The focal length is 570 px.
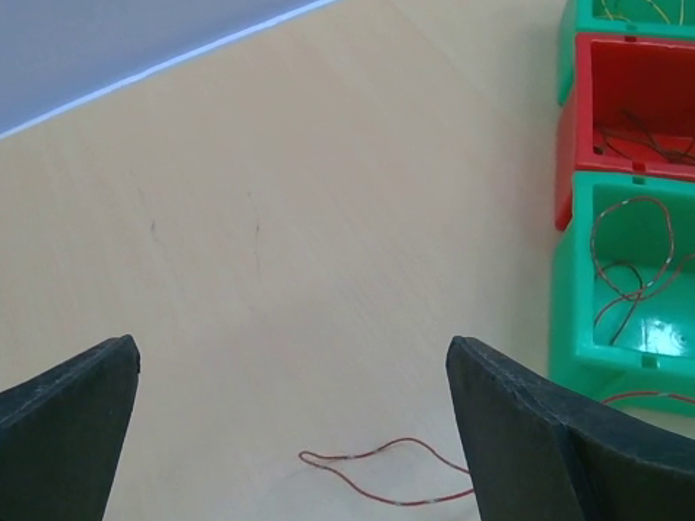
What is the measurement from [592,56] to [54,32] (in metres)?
0.40

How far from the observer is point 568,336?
1.014ft

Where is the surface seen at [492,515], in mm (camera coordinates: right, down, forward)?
(30, 53, 118)

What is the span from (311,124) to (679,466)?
16.95 inches

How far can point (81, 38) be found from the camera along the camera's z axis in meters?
0.46

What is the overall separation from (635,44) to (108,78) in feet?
1.36

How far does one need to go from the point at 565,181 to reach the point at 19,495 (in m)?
0.38

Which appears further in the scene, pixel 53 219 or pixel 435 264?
pixel 53 219

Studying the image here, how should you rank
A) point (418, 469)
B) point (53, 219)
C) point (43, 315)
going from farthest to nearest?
1. point (53, 219)
2. point (43, 315)
3. point (418, 469)

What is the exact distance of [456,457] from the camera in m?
0.33

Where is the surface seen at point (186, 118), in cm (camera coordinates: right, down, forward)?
(-13.6, -11.9, 47.8)

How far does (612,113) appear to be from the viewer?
0.44 metres

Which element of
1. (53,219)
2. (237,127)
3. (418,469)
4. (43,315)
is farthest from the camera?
(237,127)

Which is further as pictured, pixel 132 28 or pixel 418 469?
pixel 132 28

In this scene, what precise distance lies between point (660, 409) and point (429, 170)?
223 mm

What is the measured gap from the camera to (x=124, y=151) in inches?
18.18

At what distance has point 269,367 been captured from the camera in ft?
1.20

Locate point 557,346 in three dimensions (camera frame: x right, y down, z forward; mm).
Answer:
(124, 51, 344)

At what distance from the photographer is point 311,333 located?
376mm

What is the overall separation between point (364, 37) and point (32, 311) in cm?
36.0

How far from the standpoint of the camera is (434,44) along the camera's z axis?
1.690 ft

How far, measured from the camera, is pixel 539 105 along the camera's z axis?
47.4cm

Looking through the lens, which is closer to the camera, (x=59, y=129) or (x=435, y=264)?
(x=435, y=264)
